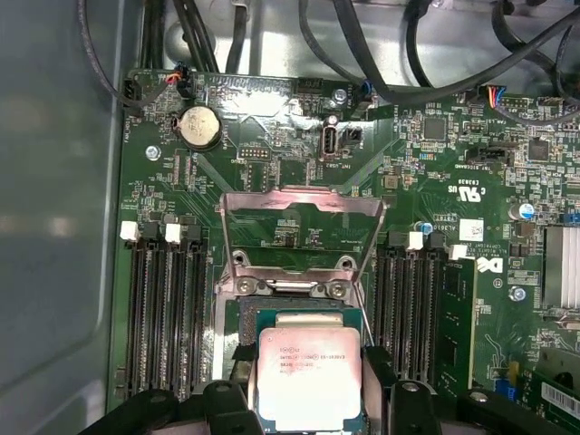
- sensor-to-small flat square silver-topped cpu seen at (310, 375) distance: 14 centimeters
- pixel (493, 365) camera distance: 19 centimeters
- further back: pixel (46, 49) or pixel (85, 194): Pixel (85, 194)
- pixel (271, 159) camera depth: 19 centimeters
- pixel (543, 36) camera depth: 17 centimeters
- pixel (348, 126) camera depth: 19 centimeters
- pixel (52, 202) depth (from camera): 13 centimeters
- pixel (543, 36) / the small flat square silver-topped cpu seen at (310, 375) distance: 19 centimeters
